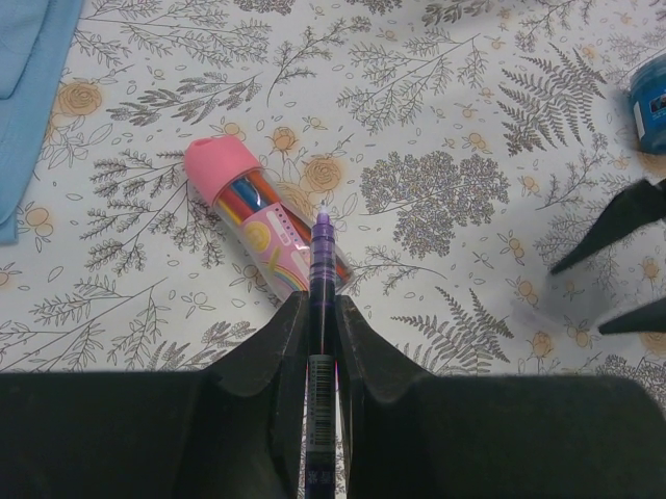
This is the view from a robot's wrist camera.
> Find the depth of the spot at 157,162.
approximately 28.0 centimetres
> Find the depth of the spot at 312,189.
approximately 30.1 centimetres
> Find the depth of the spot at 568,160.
approximately 36.5 centimetres
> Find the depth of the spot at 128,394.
approximately 3.3 centimetres
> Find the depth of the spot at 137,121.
approximately 28.4 centimetres
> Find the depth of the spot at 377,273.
approximately 29.6 centimetres
